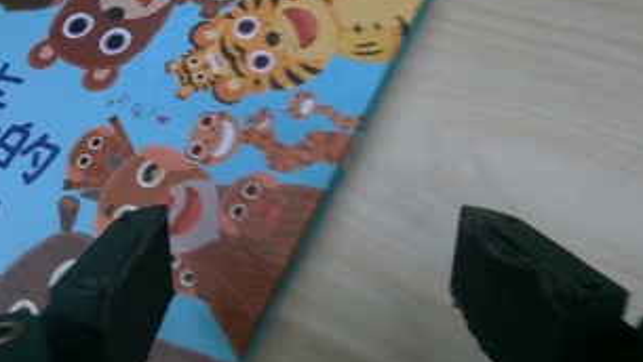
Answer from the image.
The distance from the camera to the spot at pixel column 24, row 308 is 11.8 cm.
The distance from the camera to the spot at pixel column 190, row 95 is 15.0 cm.
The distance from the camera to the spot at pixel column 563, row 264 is 7.1 cm.
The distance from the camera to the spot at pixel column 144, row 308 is 7.4 cm.
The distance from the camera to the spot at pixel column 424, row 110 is 14.7 cm.
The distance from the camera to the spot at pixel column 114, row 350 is 6.2 cm.
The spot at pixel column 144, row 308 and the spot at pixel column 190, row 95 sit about 9.2 cm from each other.
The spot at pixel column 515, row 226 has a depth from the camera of 8.6 cm.
